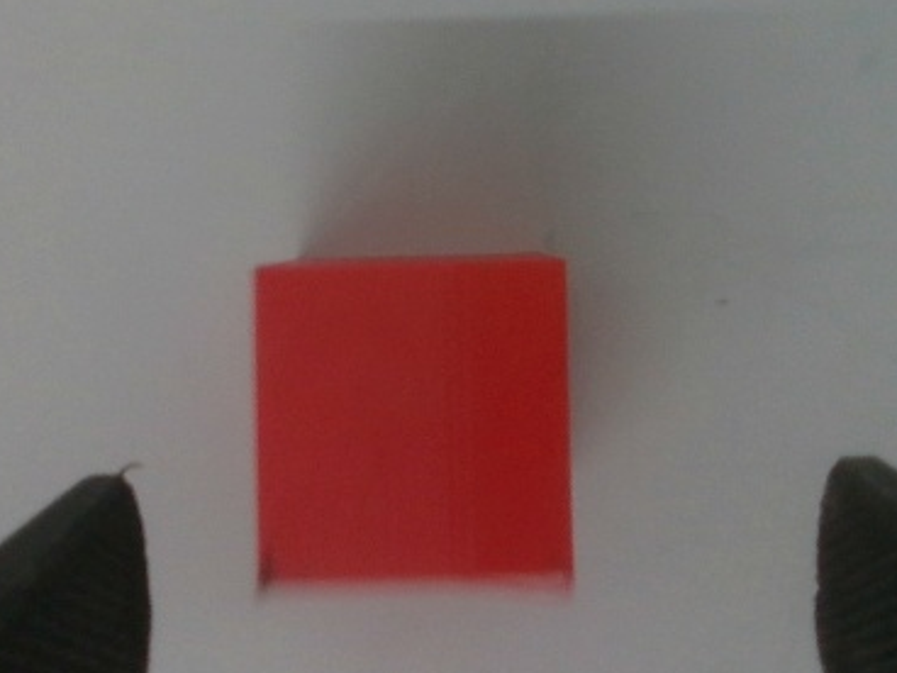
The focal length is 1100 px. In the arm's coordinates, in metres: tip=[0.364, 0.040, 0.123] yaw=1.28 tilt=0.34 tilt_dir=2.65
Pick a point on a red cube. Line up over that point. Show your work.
Red cube: pixel (415, 418)
Where the gripper would land: (444, 451)
Offset right in the image ≈ -0.005 m
Offset up in the image ≈ 0.005 m
Image right, in the arm's axes = (cos(yaw), sin(yaw)) = (cos(1.28), sin(1.28)) = (0.287, 0.958)
Image up, in the arm's axes = (-sin(yaw), cos(yaw)) = (-0.958, 0.287)
Move = offset right * image right + offset up * image up = -0.005 * (0.287, 0.958) + 0.005 * (-0.958, 0.287) = (-0.006, -0.003) m
Goal = tip + move = (0.364, 0.040) + (-0.006, -0.003) = (0.358, 0.037) m
Length of the move = sqrt((-0.006)^2 + (-0.003)^2) = 0.007 m
Already lined up (within 0.02 m)? 0.007 < 0.02, so yes
